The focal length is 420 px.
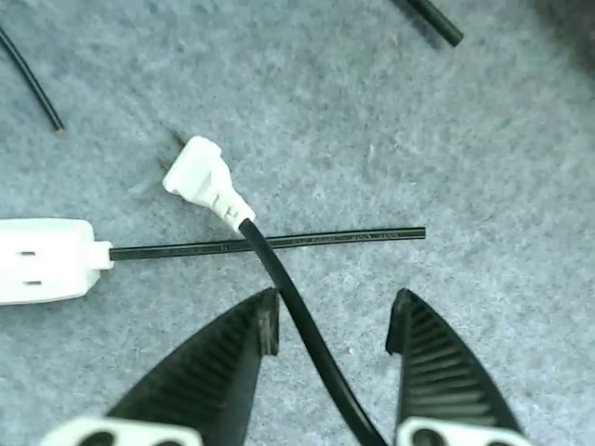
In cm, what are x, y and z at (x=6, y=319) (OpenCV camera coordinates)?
(-12.8, 4.0, 17.8)

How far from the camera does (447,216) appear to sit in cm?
18.5

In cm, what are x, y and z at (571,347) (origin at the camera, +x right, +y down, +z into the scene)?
(13.0, 6.1, 20.8)

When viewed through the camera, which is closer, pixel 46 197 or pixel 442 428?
pixel 442 428

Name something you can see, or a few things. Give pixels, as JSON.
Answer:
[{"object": "black cord", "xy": [287, 296]}]

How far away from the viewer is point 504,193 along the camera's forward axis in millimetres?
185

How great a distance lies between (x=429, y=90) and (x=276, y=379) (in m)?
0.145

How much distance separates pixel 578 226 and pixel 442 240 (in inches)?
2.51

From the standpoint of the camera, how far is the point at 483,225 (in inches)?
7.39

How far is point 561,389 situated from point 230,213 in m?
0.190

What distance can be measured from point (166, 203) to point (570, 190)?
0.576 feet

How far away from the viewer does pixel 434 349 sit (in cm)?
10.0

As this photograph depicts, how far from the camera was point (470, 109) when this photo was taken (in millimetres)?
174

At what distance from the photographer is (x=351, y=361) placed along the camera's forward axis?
198 millimetres

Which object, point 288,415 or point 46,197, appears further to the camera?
point 288,415

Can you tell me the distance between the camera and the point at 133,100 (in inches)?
6.35

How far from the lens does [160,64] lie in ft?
0.522

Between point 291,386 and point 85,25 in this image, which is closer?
point 85,25
